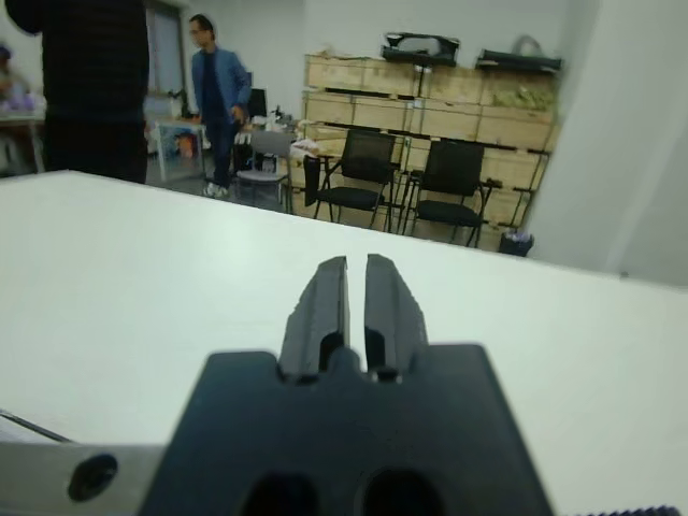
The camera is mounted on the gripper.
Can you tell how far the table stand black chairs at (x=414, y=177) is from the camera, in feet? 7.4 ft
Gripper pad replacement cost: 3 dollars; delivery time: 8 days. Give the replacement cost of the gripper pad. 3 dollars
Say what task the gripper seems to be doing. No clear task is under way, as the empty gripper is just poised over a bare white table.
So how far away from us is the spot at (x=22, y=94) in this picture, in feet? 7.2 ft
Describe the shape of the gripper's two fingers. The fingers are elongated and taper toward their tips.
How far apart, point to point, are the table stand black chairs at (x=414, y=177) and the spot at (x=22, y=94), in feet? 9.5 ft
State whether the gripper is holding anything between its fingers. No, the gripper is empty, with only a narrow gap between its fingers.
